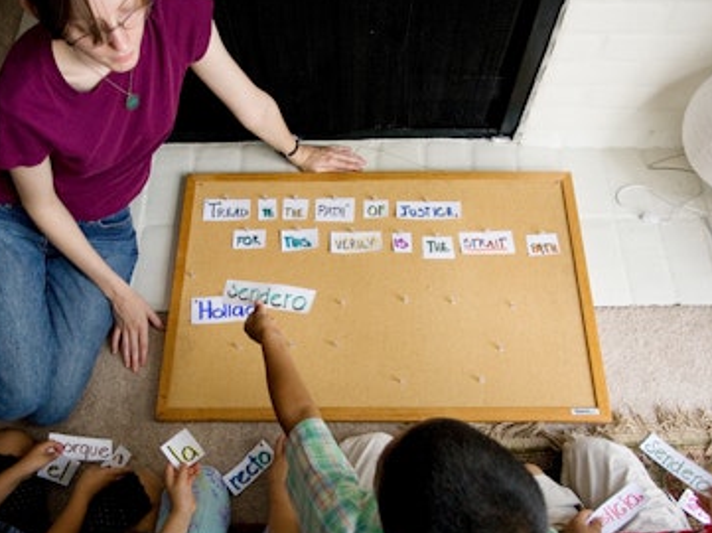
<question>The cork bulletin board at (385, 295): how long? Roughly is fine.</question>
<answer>~0.9 metres</answer>
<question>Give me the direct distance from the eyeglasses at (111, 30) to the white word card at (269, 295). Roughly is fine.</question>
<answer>~0.7 metres</answer>
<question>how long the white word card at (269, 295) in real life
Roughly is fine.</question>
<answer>~0.2 metres</answer>
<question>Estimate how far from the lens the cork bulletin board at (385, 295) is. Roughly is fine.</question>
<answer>~2.0 metres</answer>
